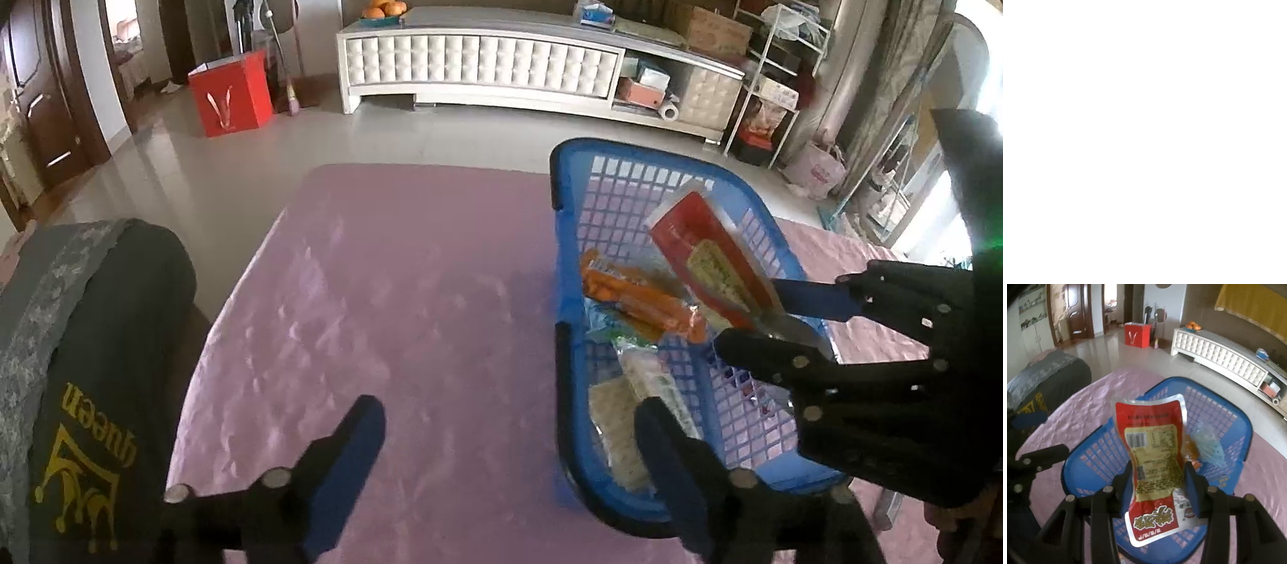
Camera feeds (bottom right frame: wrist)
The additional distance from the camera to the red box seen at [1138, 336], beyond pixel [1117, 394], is 105 cm.
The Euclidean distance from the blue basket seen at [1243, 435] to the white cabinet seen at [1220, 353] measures 127 cm.
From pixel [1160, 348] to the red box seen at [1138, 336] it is 35 cm.
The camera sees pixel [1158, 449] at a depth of 12 cm.
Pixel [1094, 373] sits 126 cm from the camera.
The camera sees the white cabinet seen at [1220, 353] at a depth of 103 cm.
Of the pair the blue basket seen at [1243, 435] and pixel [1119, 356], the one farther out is pixel [1119, 356].
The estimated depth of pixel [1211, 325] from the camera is 109 cm.
